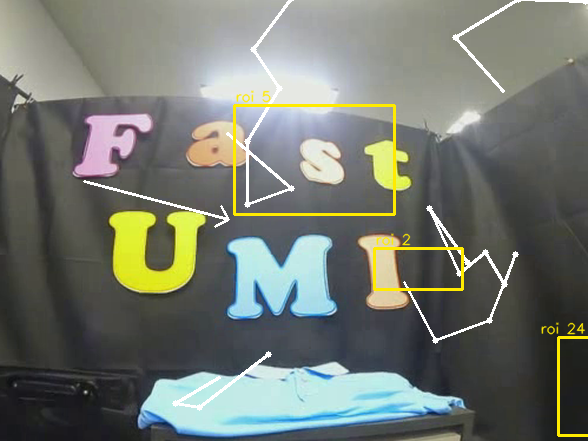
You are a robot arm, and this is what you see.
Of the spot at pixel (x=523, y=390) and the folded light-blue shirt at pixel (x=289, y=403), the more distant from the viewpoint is the spot at pixel (x=523, y=390).
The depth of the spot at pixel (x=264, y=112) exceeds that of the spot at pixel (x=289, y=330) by 367 millimetres.
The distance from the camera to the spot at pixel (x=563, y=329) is 781 millimetres.
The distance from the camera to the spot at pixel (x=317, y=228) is 1317 millimetres.
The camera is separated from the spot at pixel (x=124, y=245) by 1187 millimetres.
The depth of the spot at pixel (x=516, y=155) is 1075 millimetres.
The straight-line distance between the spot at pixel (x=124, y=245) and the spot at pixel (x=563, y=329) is 1333 millimetres.
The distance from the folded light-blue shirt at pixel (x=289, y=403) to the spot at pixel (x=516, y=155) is 1103 millimetres.
